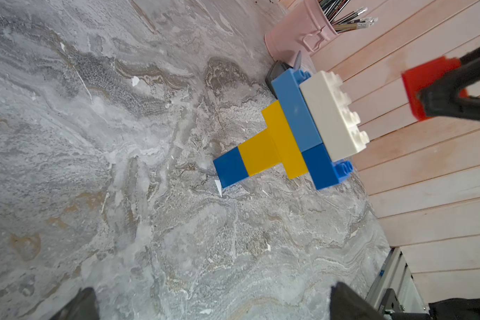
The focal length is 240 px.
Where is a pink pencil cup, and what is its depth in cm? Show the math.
Position in the image: (303, 32)
Edge pixels: (286, 15), (313, 53)
Span in the image = √((313 - 286)² + (53 - 15)²) = 47 px
Real span ≈ 8.5 cm
Distance = focal length · real span / span in the image = 240 · 8.5 / 47 = 43.4 cm
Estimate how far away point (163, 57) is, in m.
0.267
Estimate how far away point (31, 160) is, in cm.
15.1
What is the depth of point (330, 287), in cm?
33.2
